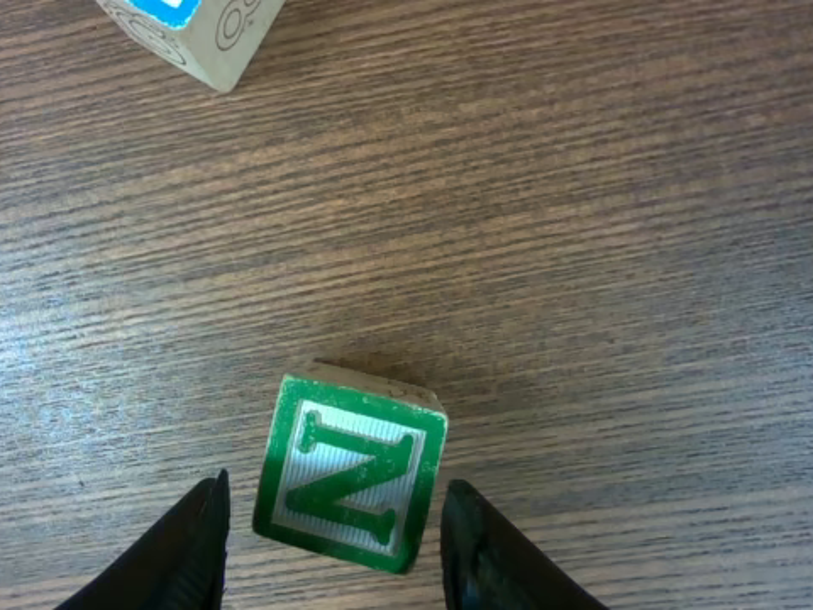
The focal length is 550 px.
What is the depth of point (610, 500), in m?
0.119
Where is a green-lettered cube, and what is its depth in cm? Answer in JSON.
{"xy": [358, 438], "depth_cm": 9.4}
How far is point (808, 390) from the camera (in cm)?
11.5
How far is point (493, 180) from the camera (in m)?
0.123
